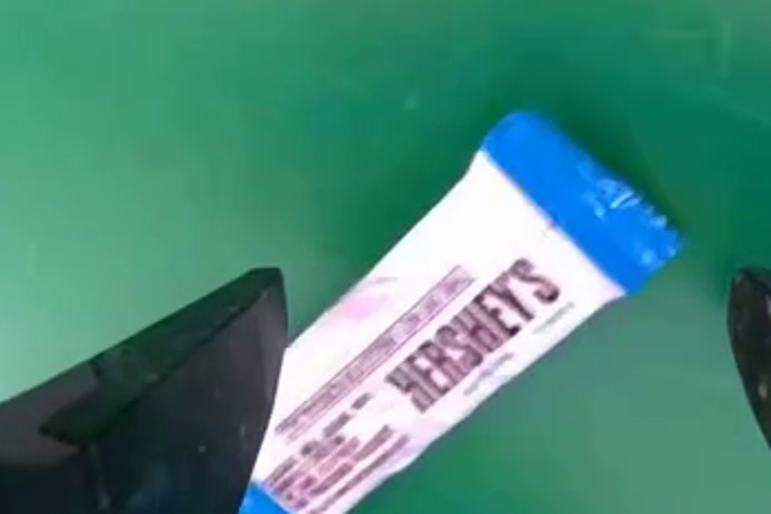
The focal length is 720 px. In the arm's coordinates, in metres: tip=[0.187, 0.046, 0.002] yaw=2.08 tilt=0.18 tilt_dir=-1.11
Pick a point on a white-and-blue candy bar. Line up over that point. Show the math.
White-and-blue candy bar: at (441, 333)
Where the gripper would land: (517, 297)
Error right in the picture: about -0.011 m
Error up in the picture: about -0.005 m
Picture right, in the arm's axes = (cos(yaw), sin(yaw)) = (cos(2.08), sin(2.08)) = (-0.487, 0.873)
Picture up, in the arm's axes = (-sin(yaw), cos(yaw)) = (-0.873, -0.487)
Move = error right * picture right + error up * picture up = -0.011 * (-0.487, 0.873) + (-0.005) * (-0.873, -0.487) = (0.010, -0.007) m
Target = tip + move = (0.187, 0.046) + (0.010, -0.007) = (0.197, 0.039) m
Length of the move = sqrt(0.010^2 + (-0.007)^2) = 0.012 m
Lined up already (within 0.02 m)? 0.012 < 0.02, so yes
